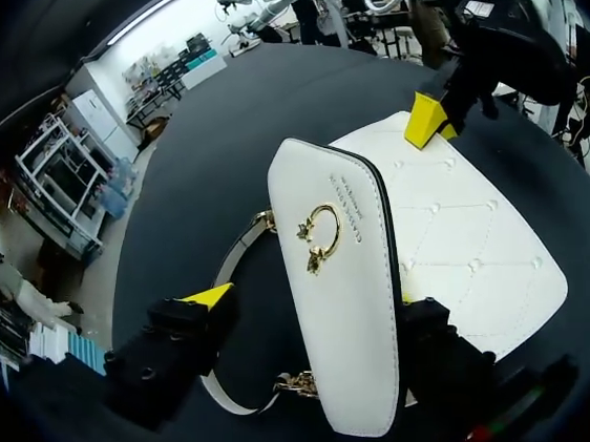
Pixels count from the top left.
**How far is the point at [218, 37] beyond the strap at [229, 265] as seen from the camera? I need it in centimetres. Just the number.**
311.0

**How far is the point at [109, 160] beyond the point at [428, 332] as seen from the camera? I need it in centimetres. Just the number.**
273.7

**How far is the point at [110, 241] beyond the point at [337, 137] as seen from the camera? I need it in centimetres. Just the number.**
182.9

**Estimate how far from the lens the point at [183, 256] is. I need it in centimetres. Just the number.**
25.1

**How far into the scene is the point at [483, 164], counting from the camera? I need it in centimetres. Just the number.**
16.6

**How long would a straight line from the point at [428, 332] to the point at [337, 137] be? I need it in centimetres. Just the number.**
25.9

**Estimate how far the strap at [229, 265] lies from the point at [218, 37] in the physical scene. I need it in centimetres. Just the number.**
526.2

